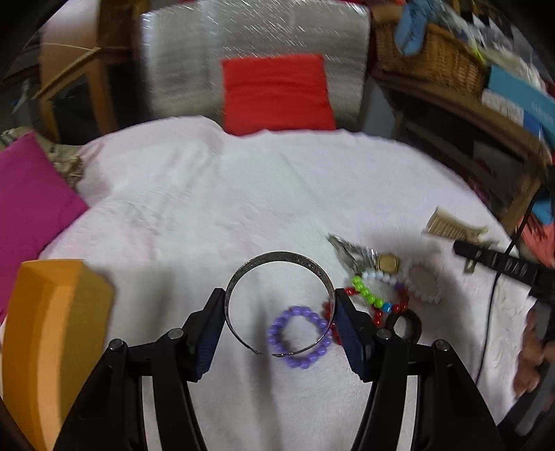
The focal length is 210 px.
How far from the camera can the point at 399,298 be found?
19.2 cm

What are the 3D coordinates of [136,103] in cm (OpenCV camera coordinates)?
(-63.6, -61.2, 66.3)

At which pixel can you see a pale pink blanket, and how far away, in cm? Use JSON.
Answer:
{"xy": [214, 208], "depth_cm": 29.6}

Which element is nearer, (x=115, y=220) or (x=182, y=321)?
(x=182, y=321)

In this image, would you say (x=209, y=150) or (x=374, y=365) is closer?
(x=374, y=365)

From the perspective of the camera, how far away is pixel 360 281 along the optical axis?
0.649ft

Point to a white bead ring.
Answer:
[425, 281]

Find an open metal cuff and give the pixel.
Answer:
[277,257]

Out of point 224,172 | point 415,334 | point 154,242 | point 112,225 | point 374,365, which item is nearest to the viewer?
point 374,365

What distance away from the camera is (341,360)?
0.510ft

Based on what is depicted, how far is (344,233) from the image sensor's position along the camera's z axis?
0.841 feet

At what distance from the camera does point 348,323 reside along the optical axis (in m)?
0.087

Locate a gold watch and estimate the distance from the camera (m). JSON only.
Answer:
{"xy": [387, 263], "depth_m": 0.216}

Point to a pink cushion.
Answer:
(31, 208)

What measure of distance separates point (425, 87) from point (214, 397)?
0.876 meters

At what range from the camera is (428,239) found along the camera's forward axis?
0.256 metres

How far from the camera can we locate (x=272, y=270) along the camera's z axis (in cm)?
22.2

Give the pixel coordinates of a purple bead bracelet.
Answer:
(298, 337)

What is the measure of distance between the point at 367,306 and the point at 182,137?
515 mm

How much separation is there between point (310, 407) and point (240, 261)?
16.2cm

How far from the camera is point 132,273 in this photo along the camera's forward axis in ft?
0.715

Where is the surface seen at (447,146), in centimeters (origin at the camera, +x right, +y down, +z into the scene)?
(70.1, -37.8, 60.4)

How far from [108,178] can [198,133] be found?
26.7cm
